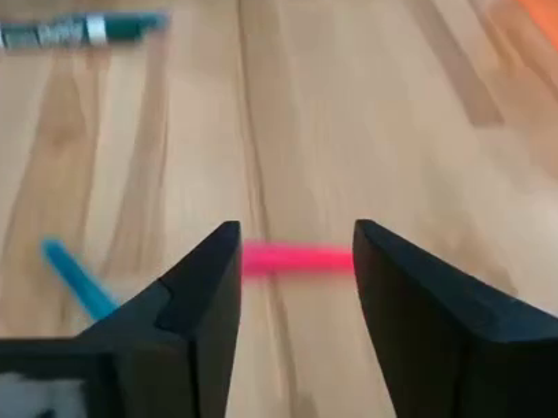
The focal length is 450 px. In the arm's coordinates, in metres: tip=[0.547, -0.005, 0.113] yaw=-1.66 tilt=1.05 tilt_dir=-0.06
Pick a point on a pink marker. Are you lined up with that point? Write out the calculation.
Pink marker: pixel (294, 258)
Spot straight below the gripper: (300, 375)
Gap right in the image ≈ -0.001 m
Gap up in the image ≈ 0.054 m
Image right, in the arm's axes = (cos(yaw), sin(yaw)) = (cos(-1.66), sin(-1.66)) = (-0.089, -0.996)
Image up, in the arm's axes = (-sin(yaw), cos(yaw)) = (0.996, -0.089)
Move = gap right × image right + gap up × image up = -0.001 × (-0.089, -0.996) + 0.054 × (0.996, -0.089) = (0.054, -0.004) m
Target = tip + move = (0.547, -0.005) + (0.054, -0.004) = (0.601, -0.009) m
Length of the move = √(0.054² + (-0.004)²) = 0.054 m
Lined up (within 0.02 m)? 0.054 ≥ 0.02, so no
